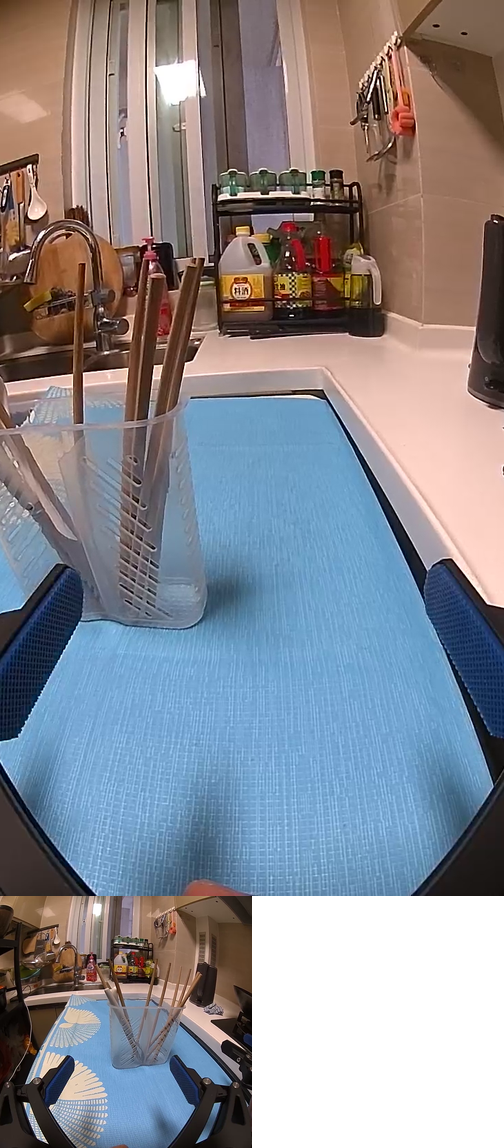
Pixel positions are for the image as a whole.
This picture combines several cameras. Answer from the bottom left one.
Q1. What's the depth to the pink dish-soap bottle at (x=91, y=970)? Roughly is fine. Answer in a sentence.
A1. The camera is 1.01 metres from the pink dish-soap bottle at (x=91, y=970).

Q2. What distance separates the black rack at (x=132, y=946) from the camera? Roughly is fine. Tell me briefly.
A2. Looks like 0.96 metres.

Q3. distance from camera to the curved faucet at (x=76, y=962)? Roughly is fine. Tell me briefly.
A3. Depth: 0.89 metres.

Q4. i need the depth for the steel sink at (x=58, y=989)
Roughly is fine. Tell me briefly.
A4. Somewhere near 0.95 metres.

